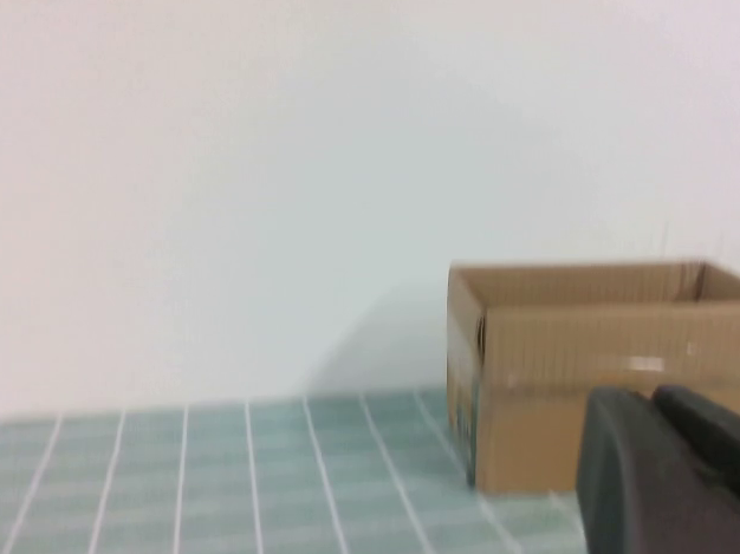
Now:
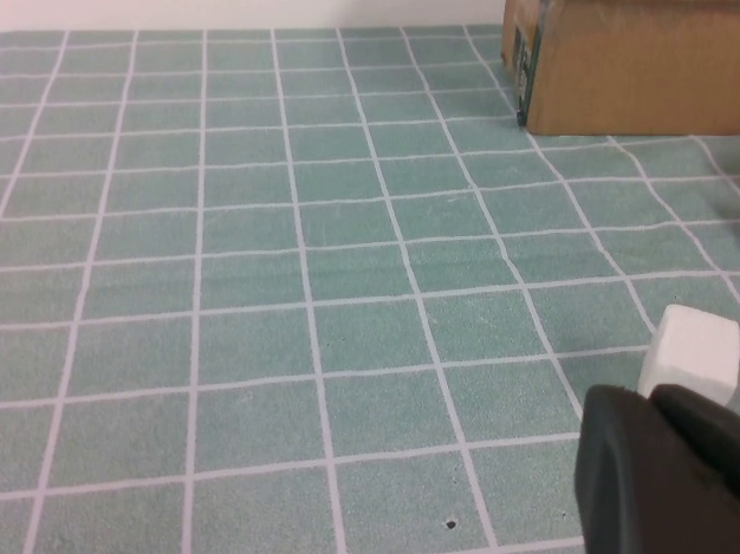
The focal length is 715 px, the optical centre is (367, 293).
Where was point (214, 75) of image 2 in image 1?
[192, 452]
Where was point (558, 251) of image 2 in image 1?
out of view
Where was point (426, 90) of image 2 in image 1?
[384, 455]
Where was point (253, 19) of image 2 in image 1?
[230, 394]
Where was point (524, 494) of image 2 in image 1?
out of view
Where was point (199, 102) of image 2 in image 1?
[177, 481]
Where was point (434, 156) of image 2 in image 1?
[394, 524]
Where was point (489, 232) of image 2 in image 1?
out of view
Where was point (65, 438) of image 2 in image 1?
out of view
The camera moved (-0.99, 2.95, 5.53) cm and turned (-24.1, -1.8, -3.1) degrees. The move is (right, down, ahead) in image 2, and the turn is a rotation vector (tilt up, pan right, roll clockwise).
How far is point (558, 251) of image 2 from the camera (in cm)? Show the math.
Same point in image 1: out of view, so can't triangulate
Depth ≈ 35.2 cm
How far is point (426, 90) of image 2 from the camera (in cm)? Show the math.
Same point in image 1: (384, 455)
Lens distortion: small
Corrected for the turn = (384, 455) rotated by (24.1, 1.8, 3.1) degrees = (406, 151)
Parallax in y = 151 - 90 = 61 px
Pixels from centre = 151 - 293 = -142 px
Depth = (focal length × move down - pixels from centre × move ahead) / parallax = (715 × 2.95 - (-142) × 5.53) / 61 = (2109.25 - (-785.26)) / 61 = 2894.51 / 61 = 47.5 cm
